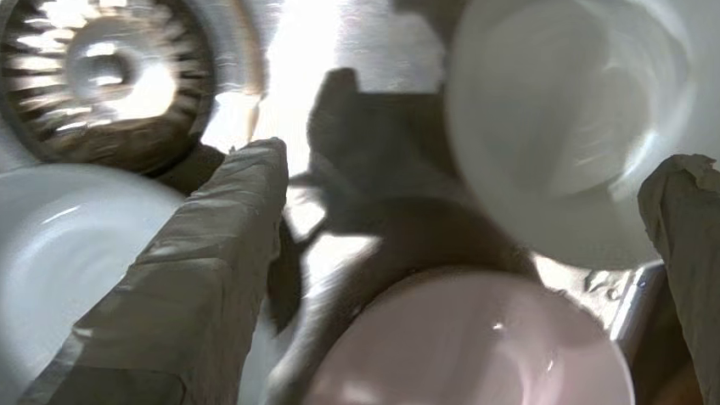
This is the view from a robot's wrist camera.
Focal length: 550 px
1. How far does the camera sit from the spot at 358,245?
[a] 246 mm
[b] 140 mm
[a] 246 mm
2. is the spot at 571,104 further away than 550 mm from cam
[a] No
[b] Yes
[a] No
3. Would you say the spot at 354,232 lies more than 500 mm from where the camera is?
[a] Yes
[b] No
[b] No
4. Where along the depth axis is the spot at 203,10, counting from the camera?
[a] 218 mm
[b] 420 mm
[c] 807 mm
[a] 218 mm
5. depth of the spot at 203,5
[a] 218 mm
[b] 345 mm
[a] 218 mm
